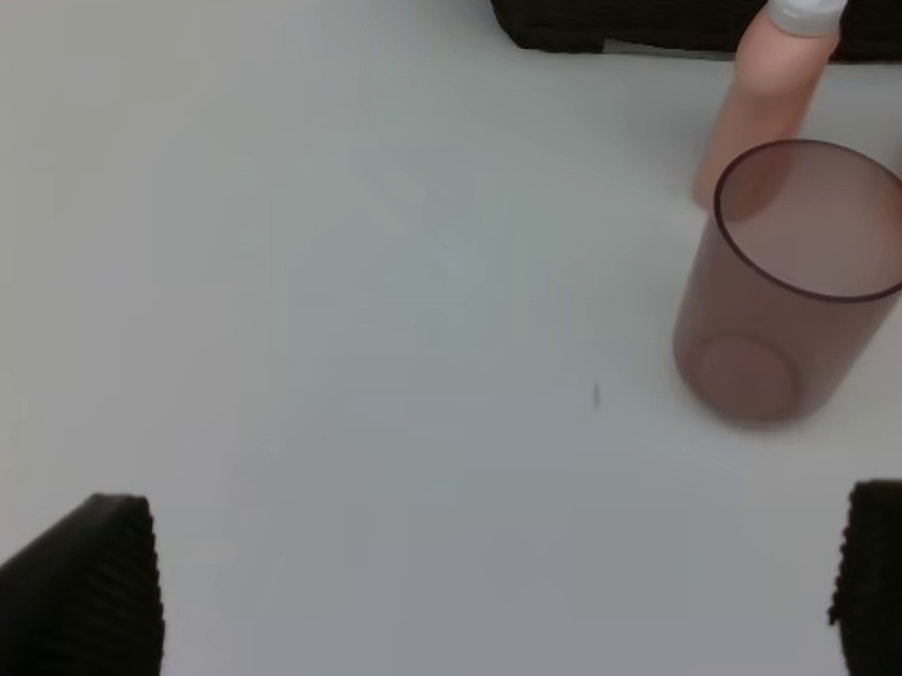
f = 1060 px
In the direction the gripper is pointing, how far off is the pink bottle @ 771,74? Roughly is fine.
About 0.30 m.

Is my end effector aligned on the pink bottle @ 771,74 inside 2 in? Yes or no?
No.

